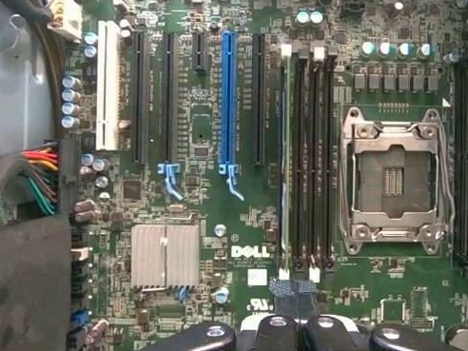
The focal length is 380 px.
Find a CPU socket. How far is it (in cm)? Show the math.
Pixel: (393, 174)
Endpoints: (393, 122), (393, 242)
Size in pixels = 242 - 122 = 120 px
True size ≈ 8.5 cm
Depth = focal length · true size / size in pixels = 380 · 8.5 / 120 = 26.9 cm
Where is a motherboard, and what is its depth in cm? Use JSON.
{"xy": [277, 128], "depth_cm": 26.7}
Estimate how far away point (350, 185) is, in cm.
26.6
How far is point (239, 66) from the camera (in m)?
0.267
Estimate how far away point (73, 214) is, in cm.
25.3
